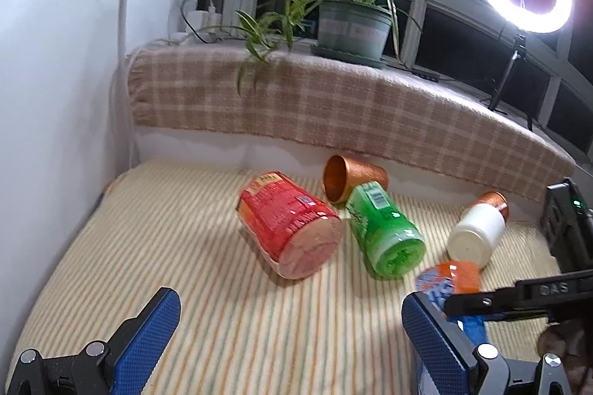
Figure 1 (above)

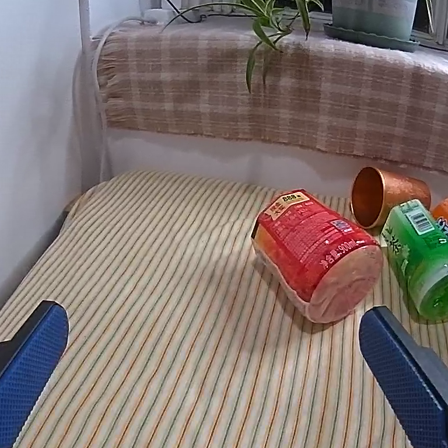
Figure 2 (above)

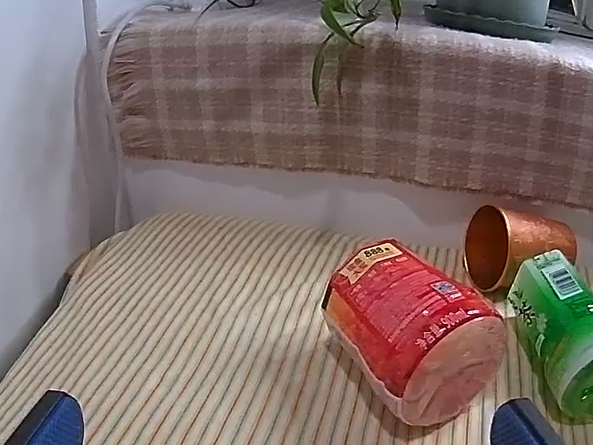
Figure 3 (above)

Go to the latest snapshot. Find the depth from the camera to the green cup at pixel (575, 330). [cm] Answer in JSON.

{"answer_cm": 27.7}

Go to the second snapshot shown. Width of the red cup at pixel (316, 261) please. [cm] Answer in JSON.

{"answer_cm": 7.5}

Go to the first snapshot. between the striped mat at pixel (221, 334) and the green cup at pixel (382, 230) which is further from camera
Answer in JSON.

{"answer": "green cup"}

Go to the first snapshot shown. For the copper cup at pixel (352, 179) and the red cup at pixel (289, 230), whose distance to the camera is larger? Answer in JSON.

{"answer": "copper cup"}

